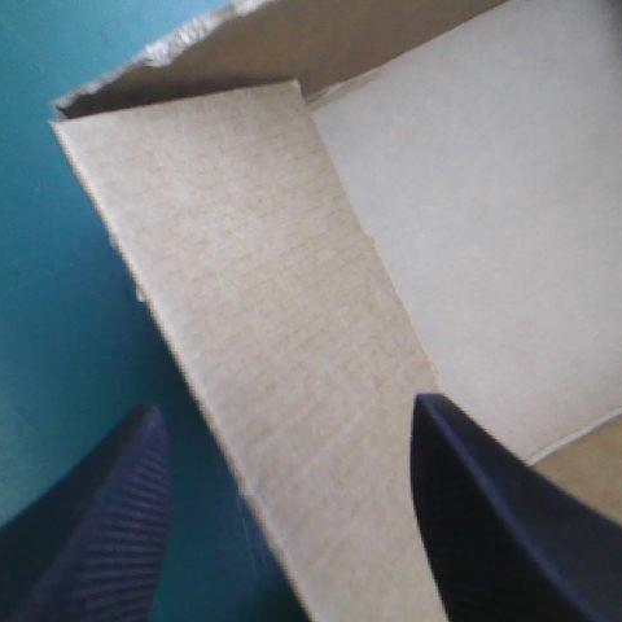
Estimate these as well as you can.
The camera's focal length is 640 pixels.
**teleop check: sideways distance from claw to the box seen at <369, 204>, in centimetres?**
3.8 centimetres to the right

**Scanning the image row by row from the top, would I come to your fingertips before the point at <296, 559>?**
yes

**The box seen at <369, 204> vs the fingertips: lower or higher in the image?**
higher

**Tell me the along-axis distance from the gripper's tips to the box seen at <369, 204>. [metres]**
~0.171 metres

